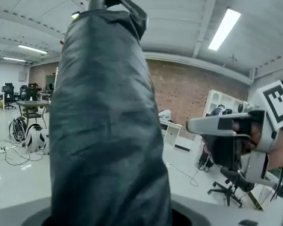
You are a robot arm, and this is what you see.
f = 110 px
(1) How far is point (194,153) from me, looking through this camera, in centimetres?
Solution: Around 293.4 centimetres.
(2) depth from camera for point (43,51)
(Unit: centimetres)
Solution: Around 306.8 centimetres.
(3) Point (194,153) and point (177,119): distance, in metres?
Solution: Around 1.089 metres.
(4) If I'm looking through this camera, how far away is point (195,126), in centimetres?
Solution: Around 19.3 centimetres.
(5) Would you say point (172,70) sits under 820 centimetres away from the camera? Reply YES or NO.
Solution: YES.
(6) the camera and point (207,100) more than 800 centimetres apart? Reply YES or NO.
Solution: NO.
